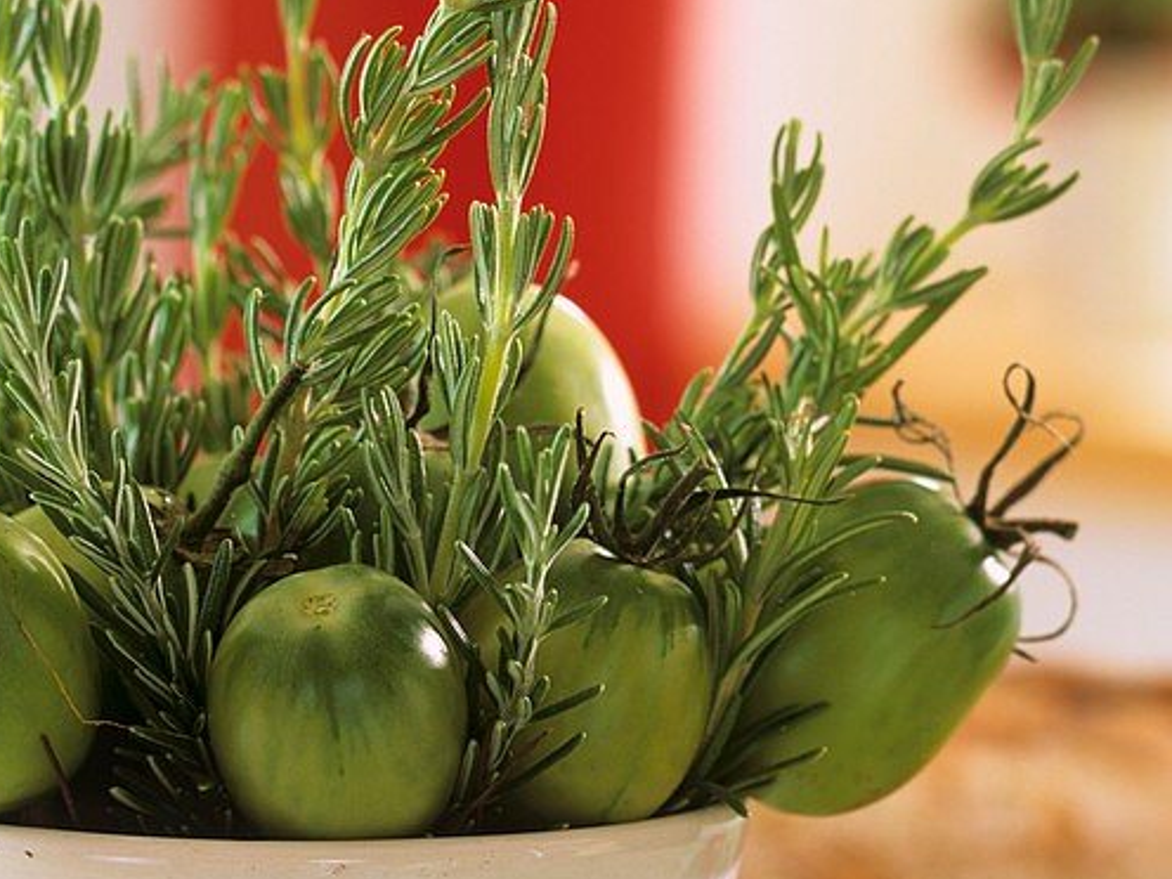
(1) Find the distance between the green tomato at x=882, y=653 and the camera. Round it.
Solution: It's 68 centimeters away.
